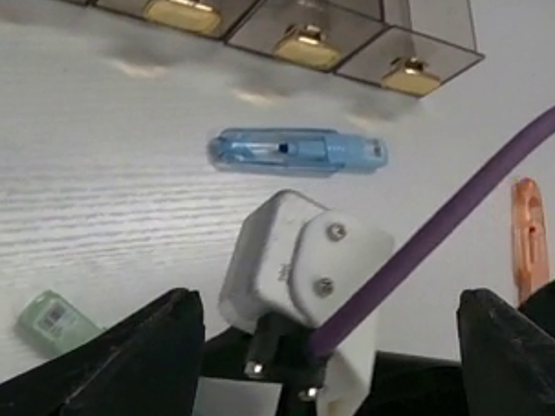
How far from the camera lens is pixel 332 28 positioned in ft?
1.390

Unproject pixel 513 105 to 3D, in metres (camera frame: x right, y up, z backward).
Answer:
(0.193, 0.084, -0.569)

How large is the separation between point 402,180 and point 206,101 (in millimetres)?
145

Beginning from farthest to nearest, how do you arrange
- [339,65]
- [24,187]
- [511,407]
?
[339,65] > [24,187] > [511,407]

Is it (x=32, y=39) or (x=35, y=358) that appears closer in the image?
(x=35, y=358)

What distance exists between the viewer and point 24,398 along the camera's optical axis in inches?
3.60

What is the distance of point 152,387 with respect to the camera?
0.117 metres

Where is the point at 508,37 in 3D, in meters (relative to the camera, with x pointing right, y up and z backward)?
(0.196, 0.145, -0.593)

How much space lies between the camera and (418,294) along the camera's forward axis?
459mm

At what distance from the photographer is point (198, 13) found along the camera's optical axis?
1.258ft

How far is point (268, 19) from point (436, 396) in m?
0.245

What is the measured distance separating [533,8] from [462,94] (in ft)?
0.504

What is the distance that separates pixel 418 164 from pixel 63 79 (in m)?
0.238

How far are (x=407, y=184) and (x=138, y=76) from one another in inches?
7.49

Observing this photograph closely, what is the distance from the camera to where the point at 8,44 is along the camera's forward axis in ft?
1.232

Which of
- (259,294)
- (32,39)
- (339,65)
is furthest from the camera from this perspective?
(339,65)

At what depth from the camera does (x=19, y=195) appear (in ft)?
1.164

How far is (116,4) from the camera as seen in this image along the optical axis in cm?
40.2

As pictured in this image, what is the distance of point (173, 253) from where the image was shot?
38.4 cm

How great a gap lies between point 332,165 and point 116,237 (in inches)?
5.57

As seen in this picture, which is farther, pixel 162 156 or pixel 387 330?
pixel 387 330

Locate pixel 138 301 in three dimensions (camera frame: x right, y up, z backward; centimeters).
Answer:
(-6.9, -4.7, -36.8)

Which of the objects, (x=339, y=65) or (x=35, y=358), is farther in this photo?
(x=339, y=65)
